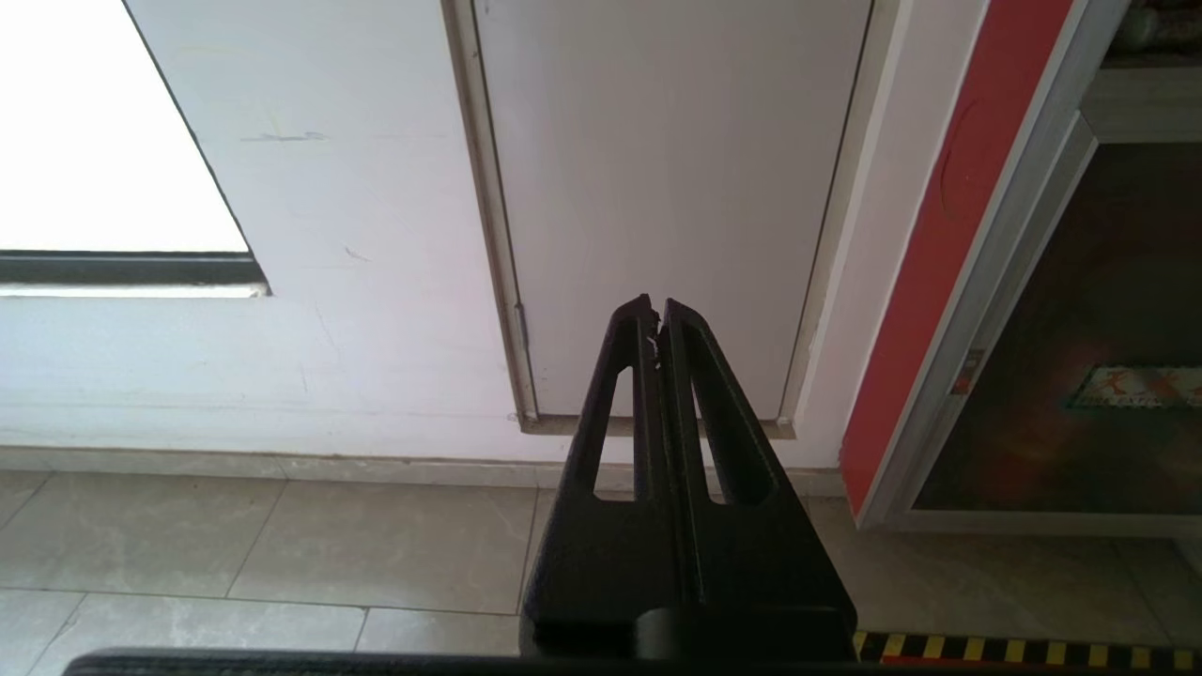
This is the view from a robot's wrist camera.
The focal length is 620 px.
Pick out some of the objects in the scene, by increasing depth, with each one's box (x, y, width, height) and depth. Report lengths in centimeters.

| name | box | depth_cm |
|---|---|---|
| glass door | [914, 143, 288, 372] | 89.3 |
| white door panel | [476, 0, 393, 419] | 90.9 |
| window | [0, 0, 267, 296] | 108.7 |

